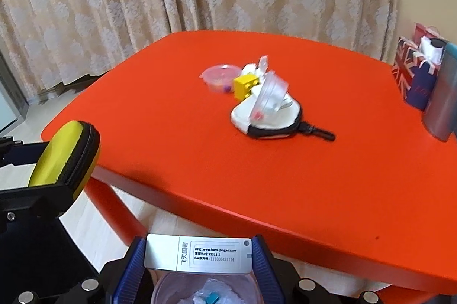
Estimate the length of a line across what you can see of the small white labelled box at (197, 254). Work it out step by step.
True size ~ 1.9 cm
Edges: (197, 272), (199, 236)
Apparent size = sqrt((199 - 197)**2 + (272 - 236)**2) = 36 px
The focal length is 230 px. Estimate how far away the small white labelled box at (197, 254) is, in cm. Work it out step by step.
Distance = focal length * true size / apparent size = 230 * 1.9 / 36 = 12.1 cm
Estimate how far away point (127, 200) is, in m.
0.816
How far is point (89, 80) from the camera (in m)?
1.606
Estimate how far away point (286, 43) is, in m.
0.430
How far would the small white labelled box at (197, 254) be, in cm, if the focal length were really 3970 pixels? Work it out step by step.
Distance = focal length * true size / apparent size = 3970 * 1.9 / 36 = 209.5 cm
